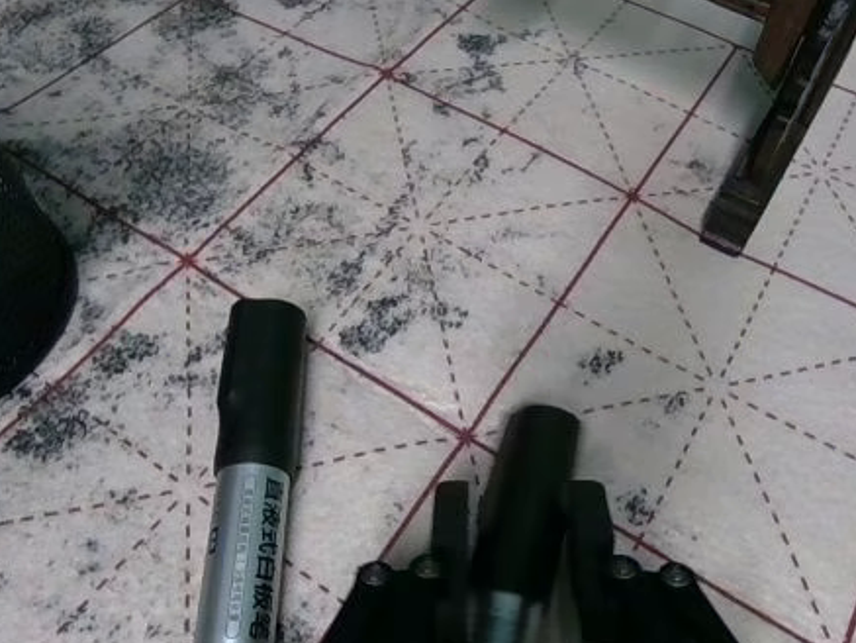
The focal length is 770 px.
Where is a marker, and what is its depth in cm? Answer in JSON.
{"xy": [263, 359], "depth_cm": 19.0}
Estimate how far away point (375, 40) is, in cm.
29.1
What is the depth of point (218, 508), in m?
0.172
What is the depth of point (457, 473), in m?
0.192
